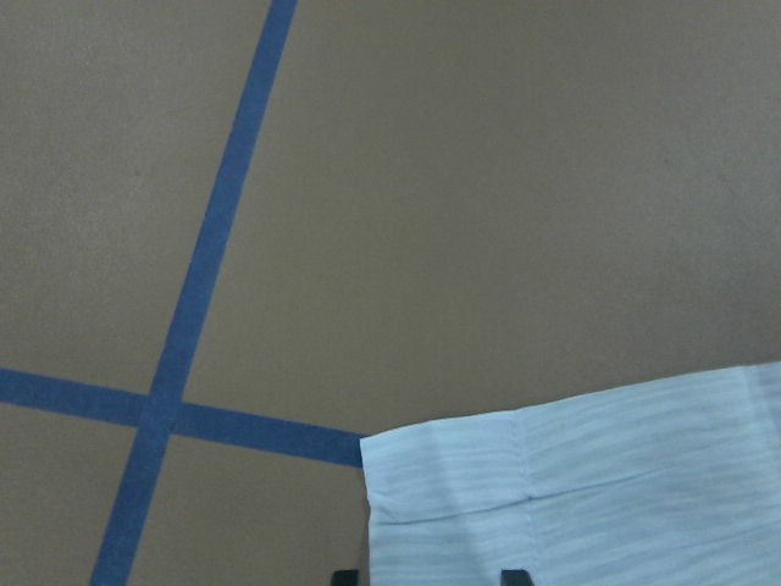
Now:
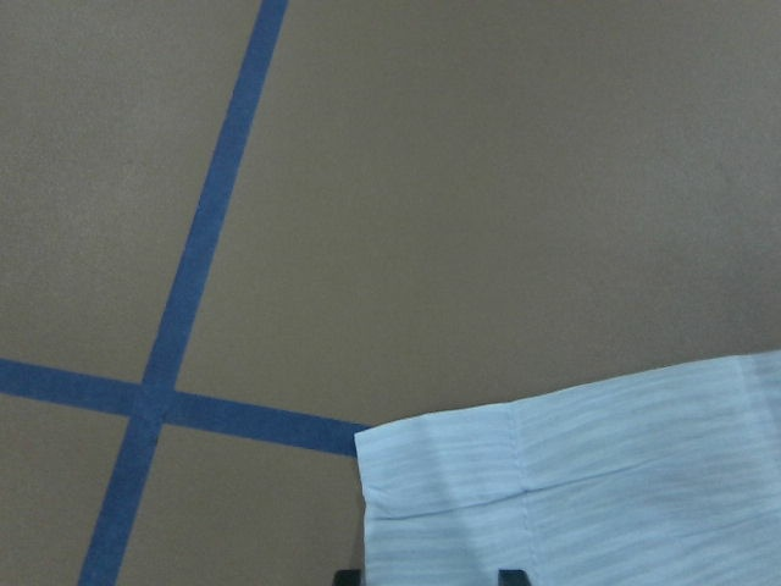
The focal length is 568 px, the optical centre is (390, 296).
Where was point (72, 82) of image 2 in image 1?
[80, 94]
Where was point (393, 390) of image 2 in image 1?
[399, 400]
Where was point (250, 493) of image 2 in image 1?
[257, 504]
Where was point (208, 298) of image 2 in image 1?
[214, 309]
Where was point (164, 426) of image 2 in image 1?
[171, 437]
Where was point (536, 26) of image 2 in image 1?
[539, 37]
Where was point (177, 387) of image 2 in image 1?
[184, 398]
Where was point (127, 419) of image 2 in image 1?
[135, 430]
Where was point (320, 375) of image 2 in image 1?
[326, 386]
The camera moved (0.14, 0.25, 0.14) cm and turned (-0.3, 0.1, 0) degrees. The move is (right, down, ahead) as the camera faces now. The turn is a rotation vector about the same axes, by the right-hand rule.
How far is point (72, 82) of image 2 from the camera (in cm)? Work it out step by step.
In image 1: (80, 94)
Lens distortion: small
Corrected for the turn = (80, 94) rotated by (0.3, -0.1, 0) degrees = (78, 90)
Disparity in y = 90 − 82 = 8 px, too small to triangulate
Estimated depth ≈ 20.1 cm
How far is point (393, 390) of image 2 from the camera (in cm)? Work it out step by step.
In image 1: (399, 400)
Lens distortion: small
Corrected for the turn = (399, 400) rotated by (0.3, -0.1, 0) degrees = (398, 397)
Disparity in y = 397 − 390 = 7 px, too small to triangulate
Estimated depth ≈ 17.5 cm
